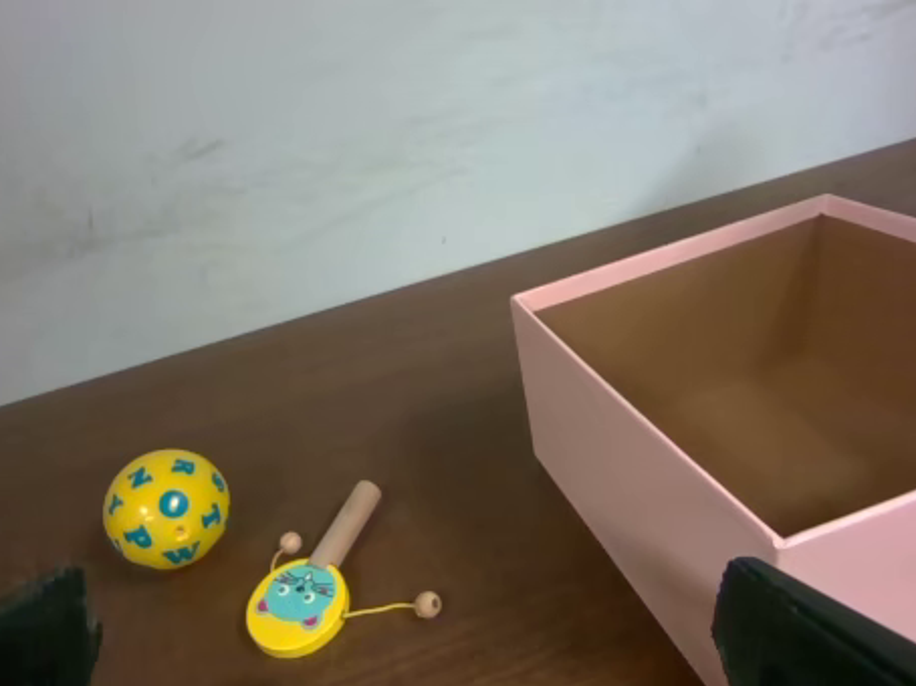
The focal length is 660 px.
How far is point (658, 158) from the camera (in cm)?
62.8
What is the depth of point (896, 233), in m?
0.311
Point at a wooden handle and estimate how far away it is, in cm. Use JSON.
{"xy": [354, 515], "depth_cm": 34.9}
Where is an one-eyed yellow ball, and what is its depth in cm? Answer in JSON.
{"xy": [170, 493], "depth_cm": 33.1}
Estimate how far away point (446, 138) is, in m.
0.578
